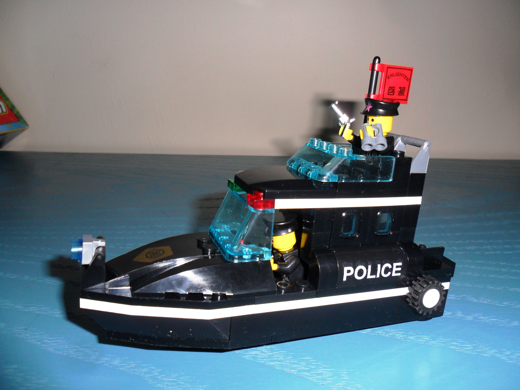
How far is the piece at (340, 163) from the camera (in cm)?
16.4
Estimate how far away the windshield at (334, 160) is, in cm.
16.4
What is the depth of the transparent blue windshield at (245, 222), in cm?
15.6
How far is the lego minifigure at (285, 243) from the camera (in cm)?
16.7
